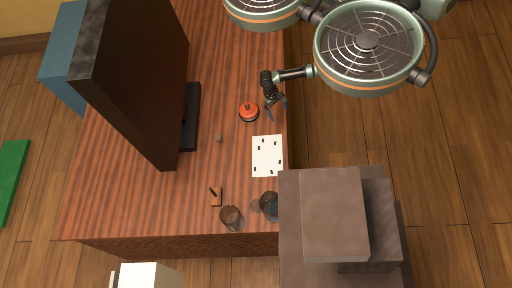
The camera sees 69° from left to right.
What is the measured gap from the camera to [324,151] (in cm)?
255.9

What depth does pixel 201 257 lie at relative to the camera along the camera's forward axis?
92.35 inches

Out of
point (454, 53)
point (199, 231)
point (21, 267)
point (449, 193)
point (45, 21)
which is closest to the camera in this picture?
point (199, 231)

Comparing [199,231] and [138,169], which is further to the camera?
[138,169]

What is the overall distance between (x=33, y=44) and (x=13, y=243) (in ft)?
5.868

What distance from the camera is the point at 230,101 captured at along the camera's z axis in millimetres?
1993

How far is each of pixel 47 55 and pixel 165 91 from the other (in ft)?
4.863

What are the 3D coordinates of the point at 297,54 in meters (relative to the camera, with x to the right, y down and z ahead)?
(0.329, -0.710, 2.965)

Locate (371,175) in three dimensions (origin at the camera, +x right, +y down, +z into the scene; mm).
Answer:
(353, 96, 1142)

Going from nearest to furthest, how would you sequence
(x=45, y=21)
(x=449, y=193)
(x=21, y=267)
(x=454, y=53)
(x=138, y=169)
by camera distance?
(x=138, y=169), (x=449, y=193), (x=21, y=267), (x=454, y=53), (x=45, y=21)

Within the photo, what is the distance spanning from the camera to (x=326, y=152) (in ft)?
8.377

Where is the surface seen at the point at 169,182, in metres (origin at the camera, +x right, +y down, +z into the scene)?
(-0.426, 0.189, 1.839)

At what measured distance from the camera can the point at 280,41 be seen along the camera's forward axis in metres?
2.120

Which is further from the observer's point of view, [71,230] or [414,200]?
[414,200]

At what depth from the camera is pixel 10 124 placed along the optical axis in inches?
123.20

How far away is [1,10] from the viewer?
3.147 meters

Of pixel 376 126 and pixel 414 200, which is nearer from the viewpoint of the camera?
pixel 414 200

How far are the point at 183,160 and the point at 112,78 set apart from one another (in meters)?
0.764

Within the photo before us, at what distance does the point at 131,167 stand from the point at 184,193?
335 mm

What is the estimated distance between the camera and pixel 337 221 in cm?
82.0

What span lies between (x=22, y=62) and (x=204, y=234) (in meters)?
2.837

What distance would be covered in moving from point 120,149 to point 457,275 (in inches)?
77.94

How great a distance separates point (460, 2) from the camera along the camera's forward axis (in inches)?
115.38
